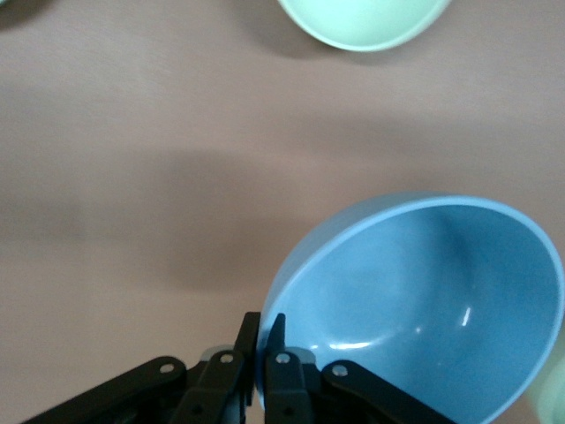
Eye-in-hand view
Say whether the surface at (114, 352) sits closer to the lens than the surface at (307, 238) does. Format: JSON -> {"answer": false}
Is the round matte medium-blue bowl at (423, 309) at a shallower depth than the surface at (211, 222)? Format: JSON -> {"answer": true}
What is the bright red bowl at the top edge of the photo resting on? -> The bowl at the top edge is pale mint green, not red, and it rests on a light greyish-beige surface.
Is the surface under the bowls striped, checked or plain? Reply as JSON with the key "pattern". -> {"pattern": "plain"}
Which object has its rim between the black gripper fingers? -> The blue bowl
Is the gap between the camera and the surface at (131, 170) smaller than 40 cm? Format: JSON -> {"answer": true}
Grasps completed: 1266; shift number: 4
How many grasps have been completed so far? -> 1266 grasps
